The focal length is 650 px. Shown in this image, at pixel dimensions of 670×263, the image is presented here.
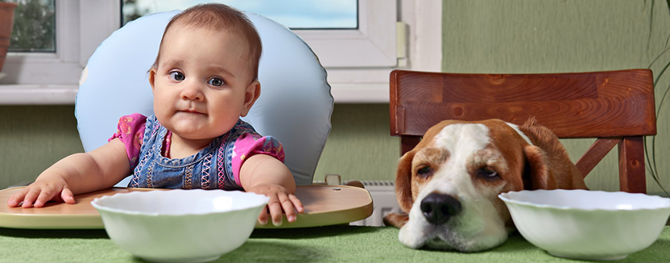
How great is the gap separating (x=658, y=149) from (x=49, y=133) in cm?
166

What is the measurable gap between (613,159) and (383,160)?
619mm

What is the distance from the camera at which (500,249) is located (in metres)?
0.63

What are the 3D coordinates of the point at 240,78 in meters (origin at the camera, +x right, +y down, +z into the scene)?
(-0.15, -0.08, 1.03)

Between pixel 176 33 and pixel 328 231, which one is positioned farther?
pixel 176 33

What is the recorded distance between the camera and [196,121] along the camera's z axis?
39.4 inches

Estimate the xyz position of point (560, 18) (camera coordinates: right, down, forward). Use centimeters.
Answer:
(60, -30, 171)

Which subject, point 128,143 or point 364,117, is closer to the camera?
point 128,143

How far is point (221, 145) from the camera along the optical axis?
1.09m

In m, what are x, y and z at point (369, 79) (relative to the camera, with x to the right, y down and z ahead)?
(0.10, -0.15, 1.91)

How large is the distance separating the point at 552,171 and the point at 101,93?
0.90 metres

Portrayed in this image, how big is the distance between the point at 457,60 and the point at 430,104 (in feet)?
1.94

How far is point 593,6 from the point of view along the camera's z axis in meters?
1.70

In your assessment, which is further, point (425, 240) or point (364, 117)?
point (364, 117)

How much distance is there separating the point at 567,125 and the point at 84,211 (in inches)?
33.4

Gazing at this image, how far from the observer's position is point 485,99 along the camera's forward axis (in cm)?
120

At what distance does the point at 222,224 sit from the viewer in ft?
1.73

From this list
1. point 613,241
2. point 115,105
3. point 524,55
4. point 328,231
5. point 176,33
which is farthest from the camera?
point 524,55

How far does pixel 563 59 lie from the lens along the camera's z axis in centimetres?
172

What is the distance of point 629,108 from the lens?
1.15 metres

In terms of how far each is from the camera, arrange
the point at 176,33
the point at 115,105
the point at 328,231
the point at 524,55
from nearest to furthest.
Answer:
the point at 328,231
the point at 176,33
the point at 115,105
the point at 524,55

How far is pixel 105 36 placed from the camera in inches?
74.9

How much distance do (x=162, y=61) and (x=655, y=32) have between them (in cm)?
133
